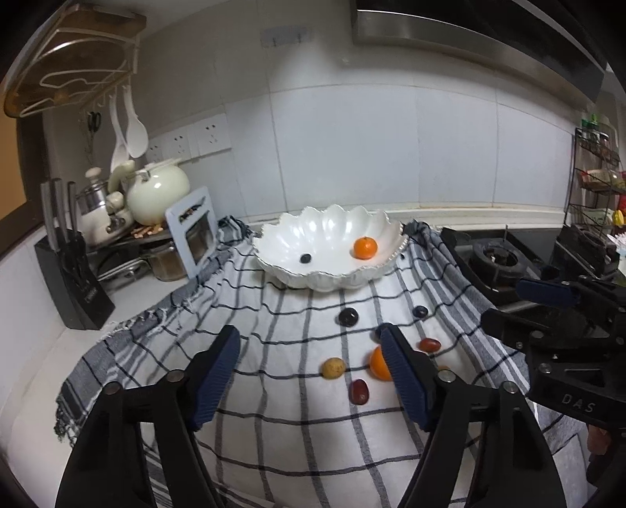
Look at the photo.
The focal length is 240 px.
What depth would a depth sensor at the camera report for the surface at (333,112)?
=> roughly 45 centimetres
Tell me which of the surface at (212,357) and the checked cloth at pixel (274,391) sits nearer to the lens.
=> the surface at (212,357)
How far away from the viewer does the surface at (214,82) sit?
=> roughly 40 centimetres
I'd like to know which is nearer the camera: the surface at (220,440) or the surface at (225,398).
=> the surface at (220,440)
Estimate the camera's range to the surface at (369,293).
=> roughly 38 centimetres
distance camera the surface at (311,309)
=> roughly 36 centimetres
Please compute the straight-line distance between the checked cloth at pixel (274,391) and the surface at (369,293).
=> roughly 21 centimetres
